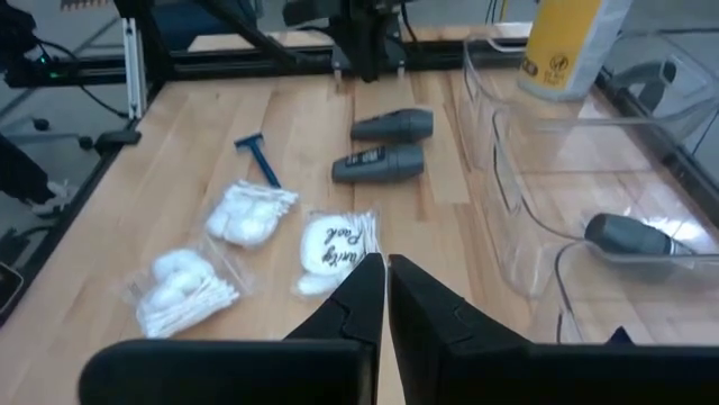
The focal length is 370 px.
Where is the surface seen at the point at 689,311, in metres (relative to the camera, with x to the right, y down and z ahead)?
(0.299, 0.095, 0.323)

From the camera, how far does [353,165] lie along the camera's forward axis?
43.1cm

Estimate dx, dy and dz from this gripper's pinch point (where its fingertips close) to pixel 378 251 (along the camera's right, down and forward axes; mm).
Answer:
(11, 28, 258)

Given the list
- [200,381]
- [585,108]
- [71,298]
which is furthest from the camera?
[585,108]

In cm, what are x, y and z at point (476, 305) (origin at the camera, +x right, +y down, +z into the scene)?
(11.1, 9.3, 33.5)

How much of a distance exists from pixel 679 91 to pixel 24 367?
752mm

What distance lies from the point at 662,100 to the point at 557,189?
8.12 inches

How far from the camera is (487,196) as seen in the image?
1.398 ft

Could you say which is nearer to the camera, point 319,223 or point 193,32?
point 319,223

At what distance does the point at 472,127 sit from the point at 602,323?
0.294m

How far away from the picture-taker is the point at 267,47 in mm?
601

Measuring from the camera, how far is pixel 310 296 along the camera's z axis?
344 millimetres

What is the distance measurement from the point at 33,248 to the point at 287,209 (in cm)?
27.1

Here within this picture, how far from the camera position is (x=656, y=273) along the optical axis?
0.331 meters

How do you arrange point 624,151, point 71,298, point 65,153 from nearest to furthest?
point 71,298, point 624,151, point 65,153

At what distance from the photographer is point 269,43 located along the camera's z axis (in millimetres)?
598

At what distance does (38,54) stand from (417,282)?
83.3cm

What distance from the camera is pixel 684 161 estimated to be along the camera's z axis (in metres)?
0.425

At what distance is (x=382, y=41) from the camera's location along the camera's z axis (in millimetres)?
431

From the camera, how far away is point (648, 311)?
1.065ft

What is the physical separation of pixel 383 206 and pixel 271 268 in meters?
0.143

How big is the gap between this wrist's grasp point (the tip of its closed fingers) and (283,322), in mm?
251

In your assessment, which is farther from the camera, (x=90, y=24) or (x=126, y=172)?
(x=90, y=24)

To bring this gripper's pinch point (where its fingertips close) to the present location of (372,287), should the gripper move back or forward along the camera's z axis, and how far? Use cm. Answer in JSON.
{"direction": "back", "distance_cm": 2.9}

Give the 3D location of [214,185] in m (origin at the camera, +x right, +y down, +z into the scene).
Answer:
(-0.179, -0.025, 0.456)

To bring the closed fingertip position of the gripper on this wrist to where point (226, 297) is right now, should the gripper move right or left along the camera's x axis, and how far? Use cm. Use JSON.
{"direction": "left", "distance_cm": 13.2}
